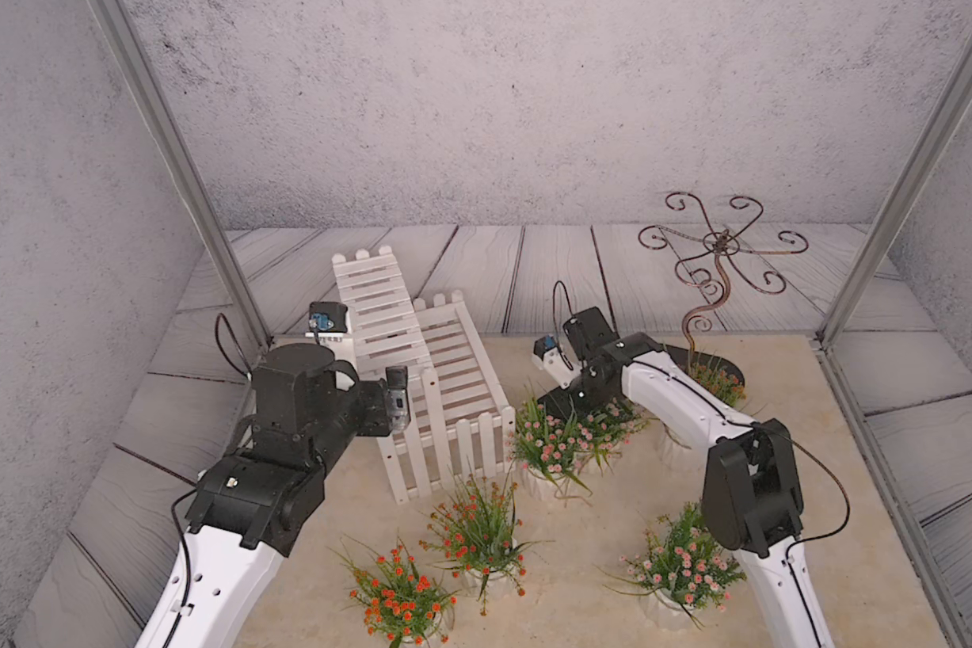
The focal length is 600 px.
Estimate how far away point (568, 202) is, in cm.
104.6
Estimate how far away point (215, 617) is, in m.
0.422
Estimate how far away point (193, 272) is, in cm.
102.7
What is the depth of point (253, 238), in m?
1.098
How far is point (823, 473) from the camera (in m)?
0.588
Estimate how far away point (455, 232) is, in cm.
108.8
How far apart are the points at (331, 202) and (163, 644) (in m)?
0.801
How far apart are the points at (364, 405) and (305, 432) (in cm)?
12.6
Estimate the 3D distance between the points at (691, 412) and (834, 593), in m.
0.443
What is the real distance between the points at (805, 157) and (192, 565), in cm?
102.4
